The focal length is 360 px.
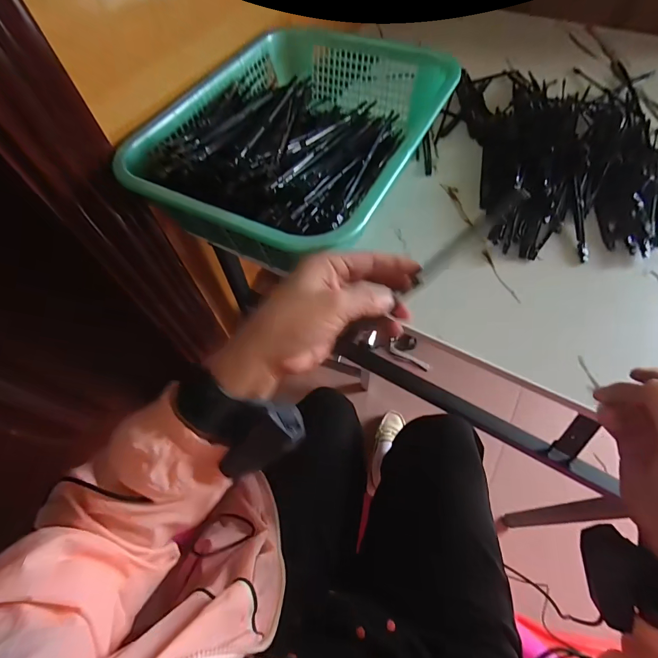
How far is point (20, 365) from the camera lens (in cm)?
65.8

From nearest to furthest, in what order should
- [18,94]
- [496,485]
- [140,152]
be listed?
[18,94]
[140,152]
[496,485]

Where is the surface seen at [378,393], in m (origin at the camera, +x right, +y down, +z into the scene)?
(0.171, 0.222, 1.234)

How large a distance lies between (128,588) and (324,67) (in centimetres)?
68.0

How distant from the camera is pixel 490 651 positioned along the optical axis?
1.254ft

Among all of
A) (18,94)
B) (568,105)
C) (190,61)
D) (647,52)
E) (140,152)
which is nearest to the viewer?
(18,94)

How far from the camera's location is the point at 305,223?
34.7cm

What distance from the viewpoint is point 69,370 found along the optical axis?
30.11 inches

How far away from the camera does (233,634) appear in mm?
265

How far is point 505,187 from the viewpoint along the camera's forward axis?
454mm

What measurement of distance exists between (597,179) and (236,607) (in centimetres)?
61.2

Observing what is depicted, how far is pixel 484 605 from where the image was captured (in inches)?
16.19

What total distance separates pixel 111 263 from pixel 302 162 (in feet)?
1.021

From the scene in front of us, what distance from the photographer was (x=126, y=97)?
1.345 ft

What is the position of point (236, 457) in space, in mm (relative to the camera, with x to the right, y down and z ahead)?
(-68, 94, 264)

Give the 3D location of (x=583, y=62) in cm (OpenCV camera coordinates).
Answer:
(44.8, -46.8, 63.1)

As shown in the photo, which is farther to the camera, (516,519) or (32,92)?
(516,519)

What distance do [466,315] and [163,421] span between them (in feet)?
1.540

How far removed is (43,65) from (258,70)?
0.288 m

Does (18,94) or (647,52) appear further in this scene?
(647,52)

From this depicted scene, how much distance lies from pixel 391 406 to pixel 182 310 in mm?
807

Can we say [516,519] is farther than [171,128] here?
Yes

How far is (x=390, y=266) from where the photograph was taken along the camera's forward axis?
27.9 centimetres
